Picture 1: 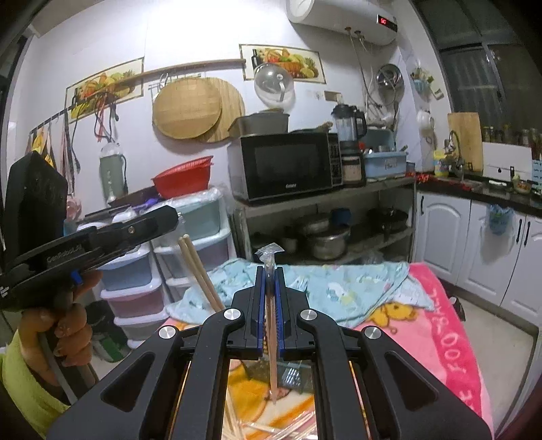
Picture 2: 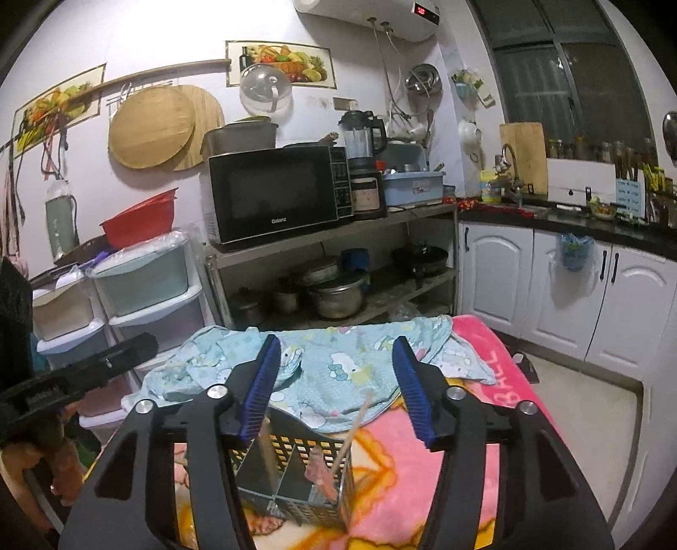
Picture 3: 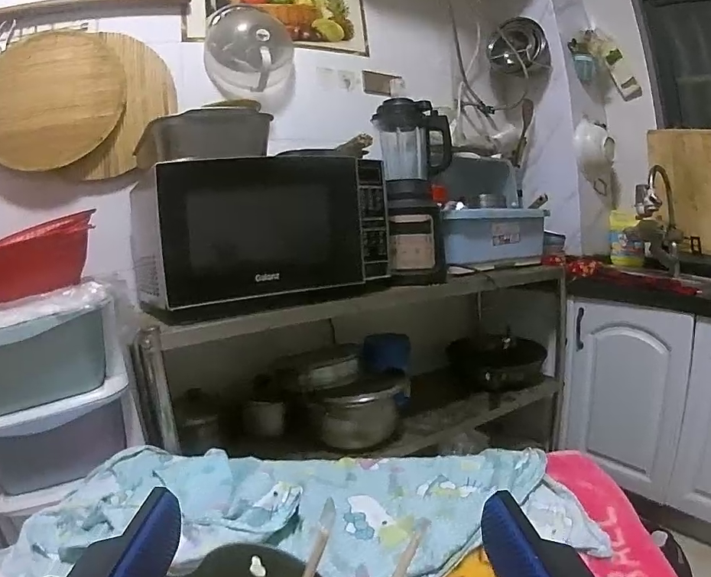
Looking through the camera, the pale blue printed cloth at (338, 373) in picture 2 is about 45.3 cm away.
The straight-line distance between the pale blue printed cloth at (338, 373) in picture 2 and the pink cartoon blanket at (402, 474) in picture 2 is 22.4 cm.
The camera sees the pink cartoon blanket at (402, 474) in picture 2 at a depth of 26.2 cm.
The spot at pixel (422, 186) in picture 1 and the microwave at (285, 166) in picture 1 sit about 99.5 cm from each other.
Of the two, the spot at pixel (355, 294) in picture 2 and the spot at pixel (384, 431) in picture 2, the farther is the spot at pixel (355, 294) in picture 2.
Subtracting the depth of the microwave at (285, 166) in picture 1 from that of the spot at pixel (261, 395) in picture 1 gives -53.8 cm.
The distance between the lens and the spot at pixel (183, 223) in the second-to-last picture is 89.9 cm.
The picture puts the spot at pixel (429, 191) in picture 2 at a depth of 117.0 cm.
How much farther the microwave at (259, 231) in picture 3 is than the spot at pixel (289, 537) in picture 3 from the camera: 36.1 cm.
